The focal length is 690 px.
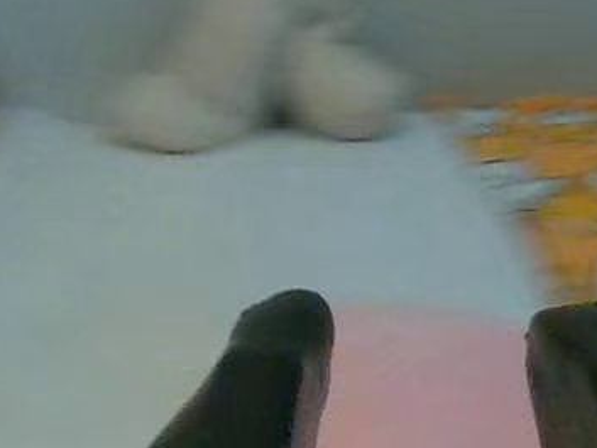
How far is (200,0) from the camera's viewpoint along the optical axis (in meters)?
1.084

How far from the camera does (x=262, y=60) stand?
1.055 metres

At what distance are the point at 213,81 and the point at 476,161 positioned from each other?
40.2cm

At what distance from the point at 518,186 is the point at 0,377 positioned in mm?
634

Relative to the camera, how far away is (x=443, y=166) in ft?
3.165

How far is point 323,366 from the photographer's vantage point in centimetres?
9.2

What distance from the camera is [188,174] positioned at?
37.56 inches

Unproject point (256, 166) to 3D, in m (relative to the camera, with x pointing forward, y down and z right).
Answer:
(0.977, -0.078, -0.056)

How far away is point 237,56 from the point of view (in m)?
1.045

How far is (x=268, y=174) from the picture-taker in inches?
37.36

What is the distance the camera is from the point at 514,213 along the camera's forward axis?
0.819 metres

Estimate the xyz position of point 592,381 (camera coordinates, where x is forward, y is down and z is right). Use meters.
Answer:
(0.074, 0.018, 0.033)

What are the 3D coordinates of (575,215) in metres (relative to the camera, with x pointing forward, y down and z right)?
(0.809, -0.010, 0.335)

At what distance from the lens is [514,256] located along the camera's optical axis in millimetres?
727
